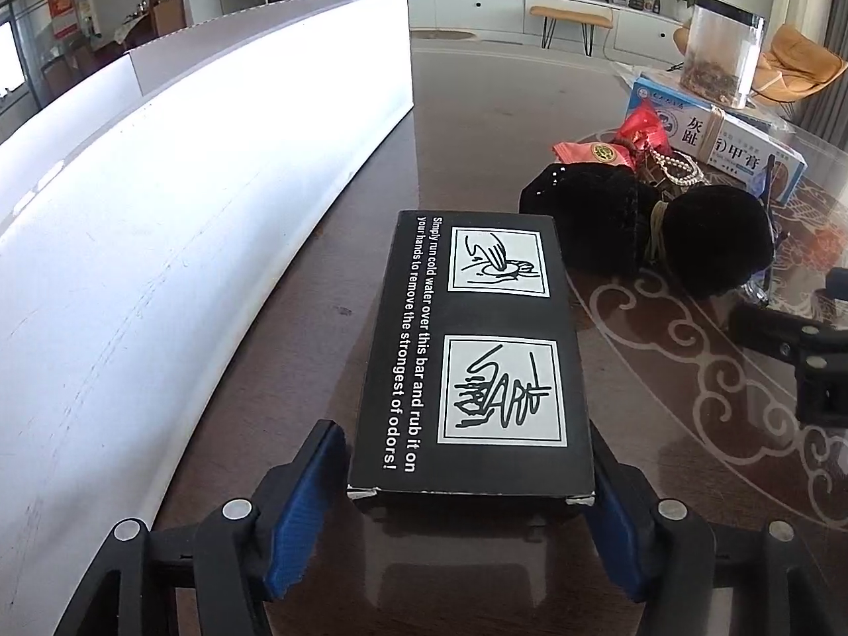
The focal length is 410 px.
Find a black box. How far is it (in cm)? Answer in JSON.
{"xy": [488, 419], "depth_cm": 9.4}
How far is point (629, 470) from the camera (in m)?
0.088
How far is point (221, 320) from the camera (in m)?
0.136
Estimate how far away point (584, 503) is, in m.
0.083
